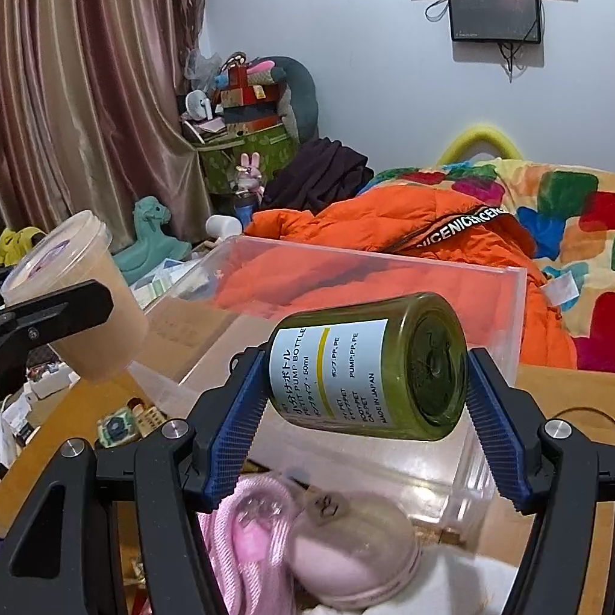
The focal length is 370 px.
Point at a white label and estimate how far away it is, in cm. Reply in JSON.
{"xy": [370, 370], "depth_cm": 8.6}
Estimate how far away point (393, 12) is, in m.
1.463
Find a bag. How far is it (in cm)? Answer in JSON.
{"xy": [249, 532], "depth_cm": 15.4}
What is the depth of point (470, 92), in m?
1.531
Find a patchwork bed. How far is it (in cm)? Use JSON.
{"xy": [611, 249], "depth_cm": 58.8}
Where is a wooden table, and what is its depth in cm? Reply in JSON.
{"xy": [580, 406], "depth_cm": 22.3}
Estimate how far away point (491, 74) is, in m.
1.444
